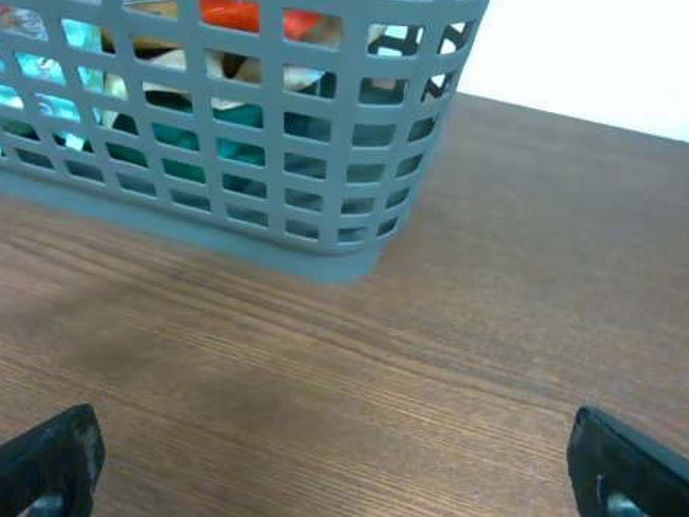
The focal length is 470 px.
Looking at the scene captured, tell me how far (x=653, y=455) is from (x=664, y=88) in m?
0.596

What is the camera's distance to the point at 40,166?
0.303 m

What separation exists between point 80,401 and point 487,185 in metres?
0.358

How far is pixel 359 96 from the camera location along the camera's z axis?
0.207 metres

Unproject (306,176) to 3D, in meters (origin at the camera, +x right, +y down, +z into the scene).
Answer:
(-0.020, -0.042, 0.246)

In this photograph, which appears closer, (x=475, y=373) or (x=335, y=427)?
(x=335, y=427)

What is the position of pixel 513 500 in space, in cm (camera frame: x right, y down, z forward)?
(8.3, 11.8, 23.1)

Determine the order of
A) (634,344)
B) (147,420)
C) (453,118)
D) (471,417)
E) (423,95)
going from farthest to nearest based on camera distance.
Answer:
(453,118) > (634,344) > (471,417) > (147,420) > (423,95)

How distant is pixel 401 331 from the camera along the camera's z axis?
0.983 ft

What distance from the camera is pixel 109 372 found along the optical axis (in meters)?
0.256

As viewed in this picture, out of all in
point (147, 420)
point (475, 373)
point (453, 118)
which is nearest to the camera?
point (147, 420)

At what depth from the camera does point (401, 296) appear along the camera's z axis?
0.321 m

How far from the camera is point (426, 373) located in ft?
0.914

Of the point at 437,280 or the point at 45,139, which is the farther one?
the point at 437,280

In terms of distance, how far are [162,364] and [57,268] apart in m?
0.109

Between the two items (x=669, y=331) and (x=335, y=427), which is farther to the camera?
(x=669, y=331)

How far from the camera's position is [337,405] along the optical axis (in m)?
0.257

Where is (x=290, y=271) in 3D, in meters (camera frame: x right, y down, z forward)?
(-0.036, 0.009, 0.317)

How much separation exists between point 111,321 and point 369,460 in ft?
0.558

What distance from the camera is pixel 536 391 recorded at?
0.913ft

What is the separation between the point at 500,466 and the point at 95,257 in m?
0.280

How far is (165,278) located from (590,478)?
0.276 meters

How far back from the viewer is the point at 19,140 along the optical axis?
0.938 feet
